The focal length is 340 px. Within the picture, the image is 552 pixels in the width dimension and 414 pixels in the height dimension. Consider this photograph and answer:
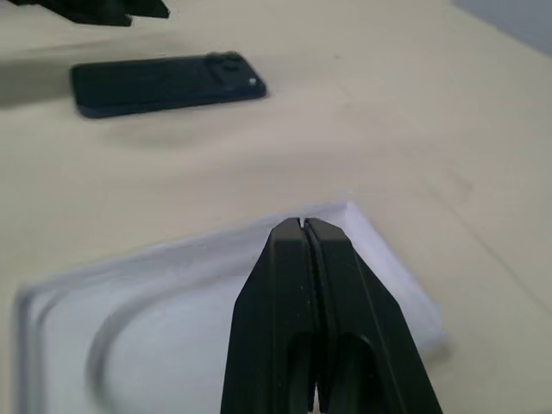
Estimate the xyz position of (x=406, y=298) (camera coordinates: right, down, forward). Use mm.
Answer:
(71, 49, 179)

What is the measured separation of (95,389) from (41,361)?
2.6cm

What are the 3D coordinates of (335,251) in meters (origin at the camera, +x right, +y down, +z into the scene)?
(0.013, 0.010, 0.073)

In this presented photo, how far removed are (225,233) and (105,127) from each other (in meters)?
0.139

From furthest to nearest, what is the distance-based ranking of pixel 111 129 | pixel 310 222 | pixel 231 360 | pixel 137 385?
1. pixel 111 129
2. pixel 137 385
3. pixel 310 222
4. pixel 231 360

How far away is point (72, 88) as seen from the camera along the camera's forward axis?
0.904ft

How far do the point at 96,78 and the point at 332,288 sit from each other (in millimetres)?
299

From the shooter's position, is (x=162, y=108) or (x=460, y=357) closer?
(x=460, y=357)

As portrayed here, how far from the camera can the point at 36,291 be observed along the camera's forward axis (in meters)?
0.159

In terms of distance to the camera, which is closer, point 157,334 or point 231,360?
point 231,360

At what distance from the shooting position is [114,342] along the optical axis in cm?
14.8

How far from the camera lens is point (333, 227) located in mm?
83

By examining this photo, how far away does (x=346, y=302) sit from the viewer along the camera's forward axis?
0.062 metres

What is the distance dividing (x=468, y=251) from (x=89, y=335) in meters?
0.216

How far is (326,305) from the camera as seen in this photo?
0.062 m

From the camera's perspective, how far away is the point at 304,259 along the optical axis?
0.072 metres

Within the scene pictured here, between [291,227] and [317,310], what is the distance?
0.025 m

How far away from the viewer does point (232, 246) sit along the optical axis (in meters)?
0.189

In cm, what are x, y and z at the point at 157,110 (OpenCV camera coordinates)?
(-9.3, -7.8, 27.7)

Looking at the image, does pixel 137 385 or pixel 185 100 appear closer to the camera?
pixel 137 385

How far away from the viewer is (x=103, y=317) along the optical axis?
0.155 m

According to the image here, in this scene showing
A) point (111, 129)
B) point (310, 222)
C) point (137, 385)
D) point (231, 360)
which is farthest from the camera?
point (111, 129)

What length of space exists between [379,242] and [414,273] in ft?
0.085
